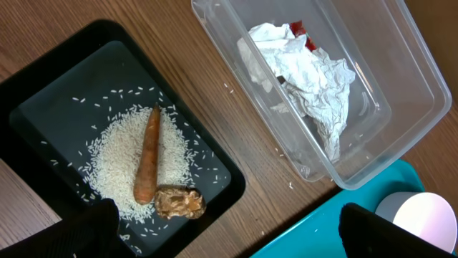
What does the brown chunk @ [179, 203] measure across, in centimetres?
Around 3.7 centimetres.
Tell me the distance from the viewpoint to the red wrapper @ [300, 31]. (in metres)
Around 0.318 metres.
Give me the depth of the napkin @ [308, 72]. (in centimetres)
Around 29.9 centimetres.
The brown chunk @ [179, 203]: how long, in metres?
Around 0.064 metres.
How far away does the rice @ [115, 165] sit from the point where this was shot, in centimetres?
Around 29.9 centimetres.
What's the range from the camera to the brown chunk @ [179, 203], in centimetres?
Around 29.7 centimetres.
